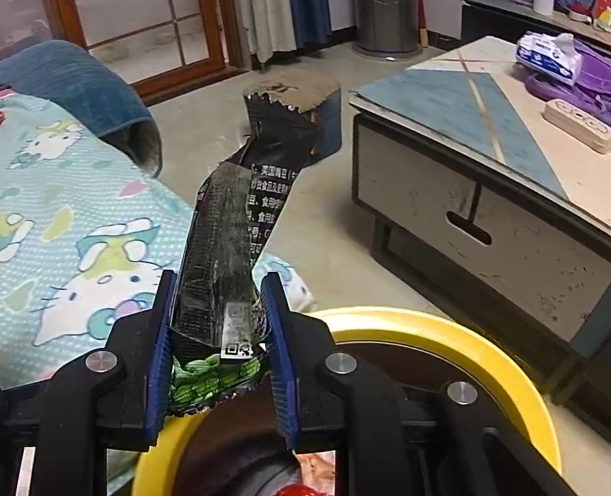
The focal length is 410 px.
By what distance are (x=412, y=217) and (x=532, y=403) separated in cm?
62.2

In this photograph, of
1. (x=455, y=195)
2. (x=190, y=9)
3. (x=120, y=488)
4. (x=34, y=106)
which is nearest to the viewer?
(x=120, y=488)

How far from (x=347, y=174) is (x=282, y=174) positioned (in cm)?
123.4

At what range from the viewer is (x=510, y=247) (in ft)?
2.135

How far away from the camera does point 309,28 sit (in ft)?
6.420

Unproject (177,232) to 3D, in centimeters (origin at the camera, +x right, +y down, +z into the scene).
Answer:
(-9.5, -1.1, 29.3)

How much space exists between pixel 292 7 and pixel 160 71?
0.792 meters

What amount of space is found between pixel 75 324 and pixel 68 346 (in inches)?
0.72

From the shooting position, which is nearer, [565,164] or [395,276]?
[565,164]

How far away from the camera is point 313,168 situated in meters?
1.349

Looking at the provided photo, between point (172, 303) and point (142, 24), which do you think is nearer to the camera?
point (172, 303)

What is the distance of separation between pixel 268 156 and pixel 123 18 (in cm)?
205.5

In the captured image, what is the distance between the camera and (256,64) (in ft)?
6.713

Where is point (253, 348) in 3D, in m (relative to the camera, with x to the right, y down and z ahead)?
(-0.012, 0.026, 0.101)

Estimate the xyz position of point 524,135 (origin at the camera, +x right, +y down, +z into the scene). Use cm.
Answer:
(41.0, -18.2, 64.4)

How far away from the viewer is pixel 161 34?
5.909 feet

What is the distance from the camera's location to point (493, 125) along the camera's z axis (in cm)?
67.2

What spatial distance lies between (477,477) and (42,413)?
77mm

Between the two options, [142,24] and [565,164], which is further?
[142,24]

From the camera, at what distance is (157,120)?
5.603 feet

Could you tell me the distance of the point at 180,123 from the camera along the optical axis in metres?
1.667

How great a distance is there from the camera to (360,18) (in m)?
2.074

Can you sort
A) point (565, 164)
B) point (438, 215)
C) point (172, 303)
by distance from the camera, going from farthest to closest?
1. point (438, 215)
2. point (565, 164)
3. point (172, 303)
